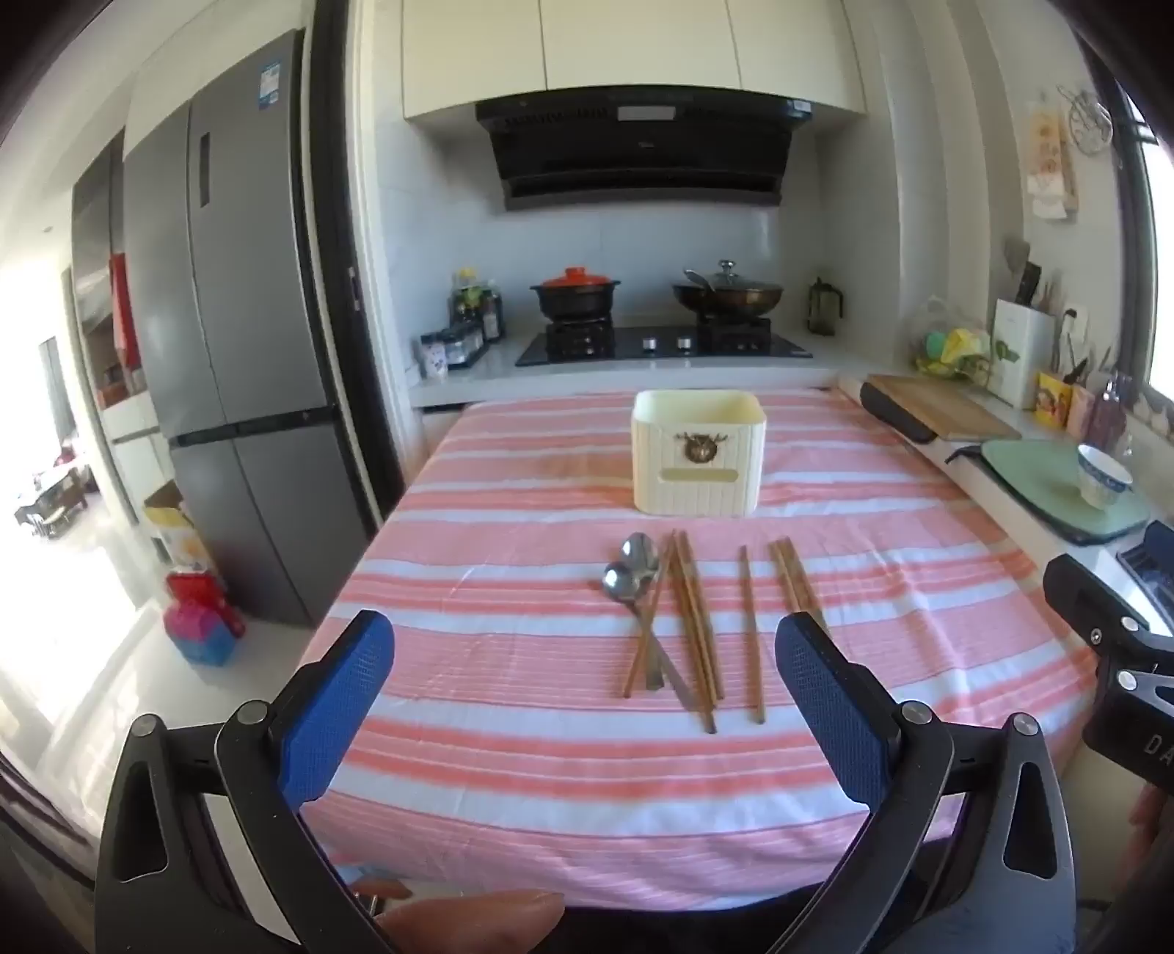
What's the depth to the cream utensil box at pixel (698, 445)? 0.514 meters.
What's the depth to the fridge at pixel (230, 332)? 0.874 meters.
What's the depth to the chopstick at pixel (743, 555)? 0.486 meters.
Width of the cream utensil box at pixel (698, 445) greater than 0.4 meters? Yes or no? No.
